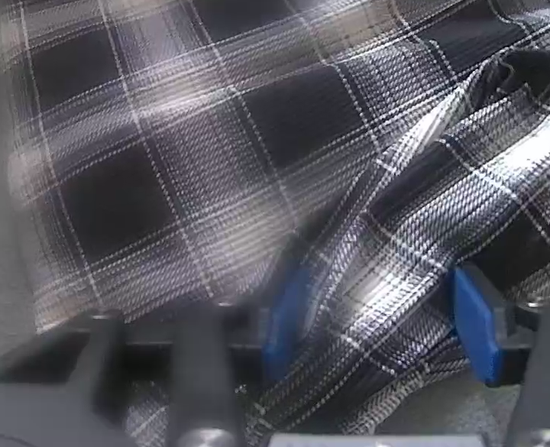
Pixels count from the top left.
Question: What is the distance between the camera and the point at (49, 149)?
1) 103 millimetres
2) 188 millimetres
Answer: 2

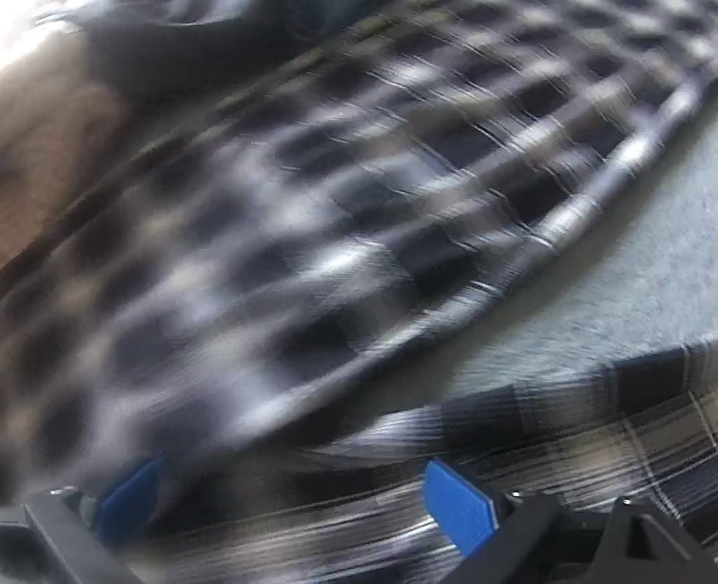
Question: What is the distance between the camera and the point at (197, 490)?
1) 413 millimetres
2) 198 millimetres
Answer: 2

